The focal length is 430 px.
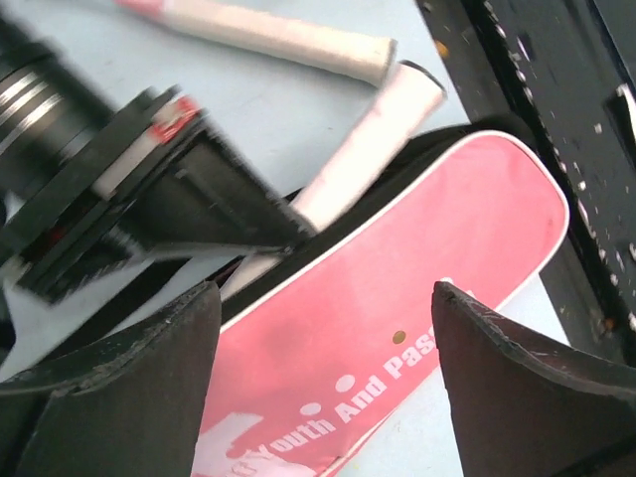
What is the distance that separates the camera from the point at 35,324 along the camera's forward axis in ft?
1.098

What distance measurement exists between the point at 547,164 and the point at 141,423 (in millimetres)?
286

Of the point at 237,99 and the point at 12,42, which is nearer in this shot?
the point at 12,42

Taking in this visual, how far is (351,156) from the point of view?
0.215 m

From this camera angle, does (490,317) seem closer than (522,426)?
No

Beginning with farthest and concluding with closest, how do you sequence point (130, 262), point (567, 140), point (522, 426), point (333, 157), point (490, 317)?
point (567, 140)
point (333, 157)
point (130, 262)
point (490, 317)
point (522, 426)

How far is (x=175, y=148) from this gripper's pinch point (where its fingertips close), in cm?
8.6

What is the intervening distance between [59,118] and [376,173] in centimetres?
13.9

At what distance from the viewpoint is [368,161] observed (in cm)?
21.5

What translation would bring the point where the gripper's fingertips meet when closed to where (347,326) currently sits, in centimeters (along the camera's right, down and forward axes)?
(1.2, 2.8, 7.4)

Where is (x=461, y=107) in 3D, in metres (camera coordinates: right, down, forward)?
(0.098, -0.089, 0.289)

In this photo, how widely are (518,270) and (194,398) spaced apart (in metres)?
0.207

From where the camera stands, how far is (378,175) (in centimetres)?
22.0

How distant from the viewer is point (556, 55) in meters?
0.276

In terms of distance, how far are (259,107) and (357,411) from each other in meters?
0.215

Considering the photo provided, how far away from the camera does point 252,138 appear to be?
0.310m

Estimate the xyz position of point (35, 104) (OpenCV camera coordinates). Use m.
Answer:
(-0.101, -0.048, 0.155)

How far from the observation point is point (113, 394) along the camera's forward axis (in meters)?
0.077

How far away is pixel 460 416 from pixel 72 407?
3.75 inches

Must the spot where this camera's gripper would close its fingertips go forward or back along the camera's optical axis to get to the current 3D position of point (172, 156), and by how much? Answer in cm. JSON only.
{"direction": "forward", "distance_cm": 2.7}

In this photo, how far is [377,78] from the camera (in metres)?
0.280

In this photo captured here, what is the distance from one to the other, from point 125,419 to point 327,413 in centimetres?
17.9

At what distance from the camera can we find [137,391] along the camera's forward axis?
0.282ft

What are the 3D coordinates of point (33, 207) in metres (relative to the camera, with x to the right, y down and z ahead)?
(-0.100, -0.011, 0.152)

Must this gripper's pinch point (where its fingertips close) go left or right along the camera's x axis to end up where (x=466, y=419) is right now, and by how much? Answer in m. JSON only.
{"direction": "right", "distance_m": 0.036}

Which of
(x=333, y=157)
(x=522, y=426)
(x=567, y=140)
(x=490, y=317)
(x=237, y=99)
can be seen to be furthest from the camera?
(x=237, y=99)
